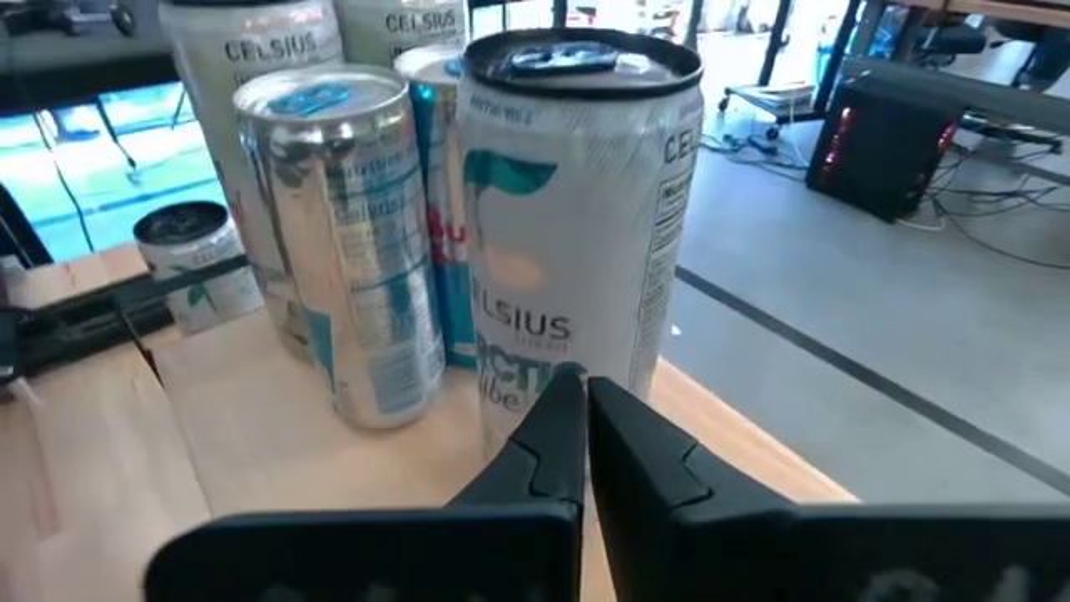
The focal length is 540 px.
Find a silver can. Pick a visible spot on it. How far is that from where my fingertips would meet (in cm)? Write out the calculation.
Where the fingertips would meet: at (598, 392), depth ≈ 10.9 cm
Silver can: at (328, 134), depth ≈ 15.4 cm
Ahead = object depth - fingertip depth = 15.4 - 10.9 = 4.5 cm
Right of the fingertips ≈ -7.2 cm
Down from the fingertips ≈ -6.6 cm
Distance = √(ahead² + right² + down²) = √(4.5² + (-7.2)² + (-6.6)²) = 10.8 cm
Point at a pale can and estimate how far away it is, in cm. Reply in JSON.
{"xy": [239, 39], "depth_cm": 17.1}
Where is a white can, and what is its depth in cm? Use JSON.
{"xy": [580, 97], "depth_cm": 10.2}
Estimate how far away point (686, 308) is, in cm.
187.5
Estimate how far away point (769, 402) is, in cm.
154.8
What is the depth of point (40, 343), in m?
0.448
